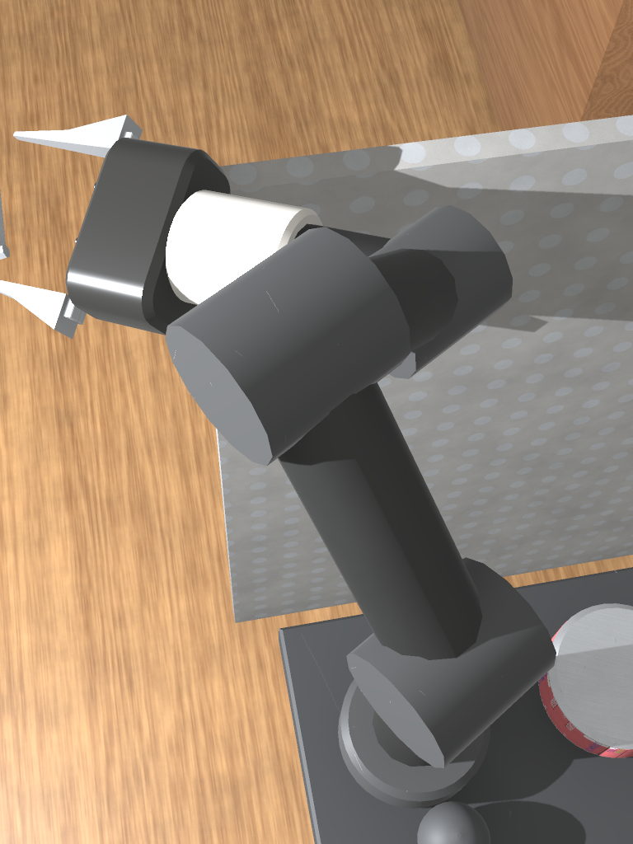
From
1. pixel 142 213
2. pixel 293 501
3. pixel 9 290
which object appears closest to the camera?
pixel 142 213

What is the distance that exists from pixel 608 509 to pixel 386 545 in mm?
994

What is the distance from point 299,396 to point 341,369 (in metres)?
0.020

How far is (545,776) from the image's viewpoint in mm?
654

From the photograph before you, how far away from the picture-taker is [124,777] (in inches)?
56.01

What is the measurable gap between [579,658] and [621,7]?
3.294 ft

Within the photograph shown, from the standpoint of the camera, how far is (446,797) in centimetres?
62.6

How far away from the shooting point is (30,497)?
5.208ft

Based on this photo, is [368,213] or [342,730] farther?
[368,213]

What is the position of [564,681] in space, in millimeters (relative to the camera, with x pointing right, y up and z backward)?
(142, -148, -644)

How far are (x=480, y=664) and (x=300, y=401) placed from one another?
0.508 ft

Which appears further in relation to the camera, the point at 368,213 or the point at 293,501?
the point at 293,501

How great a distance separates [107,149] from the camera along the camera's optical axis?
2.209ft

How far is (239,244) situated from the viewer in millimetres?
601

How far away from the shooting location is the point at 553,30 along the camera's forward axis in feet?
5.296

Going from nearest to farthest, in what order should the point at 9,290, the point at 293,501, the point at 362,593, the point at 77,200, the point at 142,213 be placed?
1. the point at 362,593
2. the point at 142,213
3. the point at 9,290
4. the point at 293,501
5. the point at 77,200

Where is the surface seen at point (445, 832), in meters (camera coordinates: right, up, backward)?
(0.069, -0.220, -0.601)

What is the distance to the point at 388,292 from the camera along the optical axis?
1.367 feet

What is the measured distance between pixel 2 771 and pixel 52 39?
1.244m

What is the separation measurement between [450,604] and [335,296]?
146 mm

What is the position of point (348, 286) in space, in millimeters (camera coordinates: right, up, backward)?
(12, 50, -412)

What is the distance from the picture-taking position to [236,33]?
6.551 ft

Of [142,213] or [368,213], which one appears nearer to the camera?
[142,213]
